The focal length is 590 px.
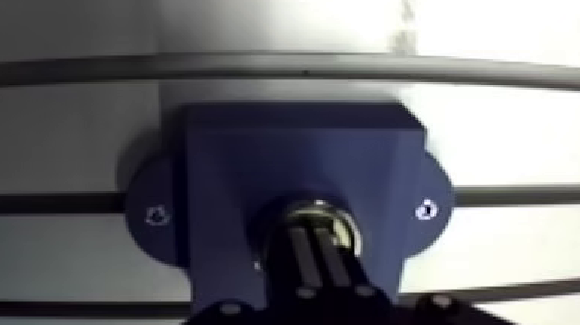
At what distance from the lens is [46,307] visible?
22.3cm

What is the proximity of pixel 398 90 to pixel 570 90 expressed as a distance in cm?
7.4

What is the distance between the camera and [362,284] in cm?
14.3

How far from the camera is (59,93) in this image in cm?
18.2

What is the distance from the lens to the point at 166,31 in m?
0.179

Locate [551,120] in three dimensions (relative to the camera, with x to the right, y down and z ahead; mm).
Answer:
(104, -17, 213)

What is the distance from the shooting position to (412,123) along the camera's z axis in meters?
0.184

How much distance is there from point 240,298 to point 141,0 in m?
0.104

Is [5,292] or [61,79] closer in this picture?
[61,79]

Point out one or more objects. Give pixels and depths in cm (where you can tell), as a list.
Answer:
- silvery ring [319, 204]
- slotted table [567, 132]: 21.6 cm
- dark blue housing [225, 186]: 17.8 cm

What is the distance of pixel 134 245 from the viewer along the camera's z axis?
0.693ft

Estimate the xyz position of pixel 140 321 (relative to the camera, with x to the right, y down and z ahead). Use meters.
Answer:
(-0.060, 0.065, 0.227)

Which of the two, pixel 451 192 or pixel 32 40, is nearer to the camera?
pixel 32 40

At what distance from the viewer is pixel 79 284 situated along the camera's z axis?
21.5cm

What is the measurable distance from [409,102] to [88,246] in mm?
129

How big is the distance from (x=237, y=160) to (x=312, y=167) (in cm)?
2.3

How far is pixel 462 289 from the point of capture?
0.243 metres

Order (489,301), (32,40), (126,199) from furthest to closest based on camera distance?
(489,301)
(126,199)
(32,40)
